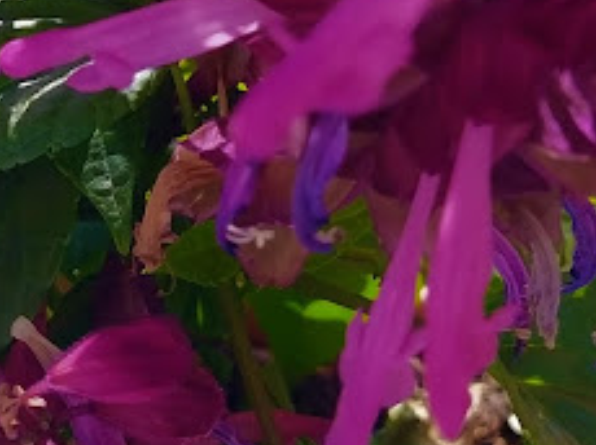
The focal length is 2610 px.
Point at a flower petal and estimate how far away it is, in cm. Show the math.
Position in the image: (459, 283)
Edges: (447, 435), (475, 125)
Size in the image = √((475 − 447)² + (435 − 125)²) = 311 px
True size ≈ 4.0 cm
Depth = focal length × true size / size in the image = 2610 × 4.0 / 311 = 33.6 cm
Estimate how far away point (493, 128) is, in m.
0.328
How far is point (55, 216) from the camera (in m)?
0.443
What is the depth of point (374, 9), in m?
0.312
